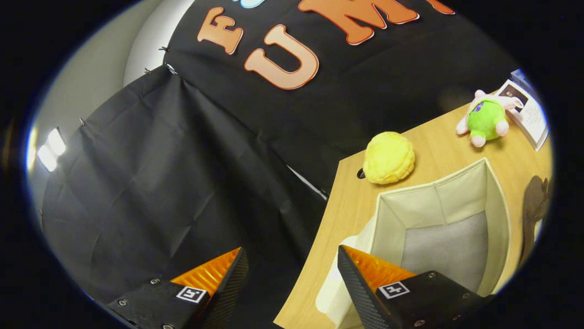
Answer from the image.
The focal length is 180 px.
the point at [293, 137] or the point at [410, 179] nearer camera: The point at [410, 179]
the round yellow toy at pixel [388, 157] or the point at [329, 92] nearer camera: The round yellow toy at pixel [388, 157]
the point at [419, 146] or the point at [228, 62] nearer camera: The point at [419, 146]
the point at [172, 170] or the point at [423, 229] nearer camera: The point at [423, 229]
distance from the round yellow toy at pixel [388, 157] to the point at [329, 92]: 41.4 centimetres
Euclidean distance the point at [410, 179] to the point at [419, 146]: 14.7 centimetres
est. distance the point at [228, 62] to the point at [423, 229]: 102.9 centimetres
